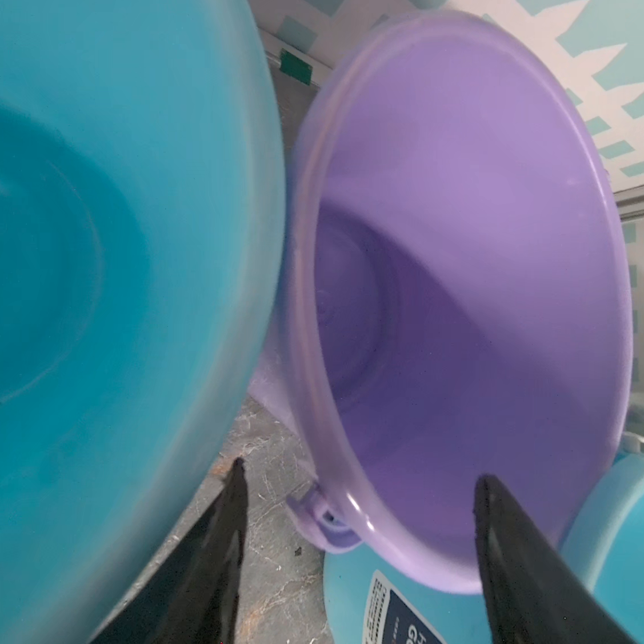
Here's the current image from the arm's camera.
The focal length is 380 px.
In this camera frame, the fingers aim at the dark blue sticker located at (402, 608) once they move down.
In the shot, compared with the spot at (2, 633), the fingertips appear higher.
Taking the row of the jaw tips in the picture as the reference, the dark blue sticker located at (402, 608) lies below it.
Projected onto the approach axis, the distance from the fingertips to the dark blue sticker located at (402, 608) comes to 4 cm.
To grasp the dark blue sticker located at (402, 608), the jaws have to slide right.
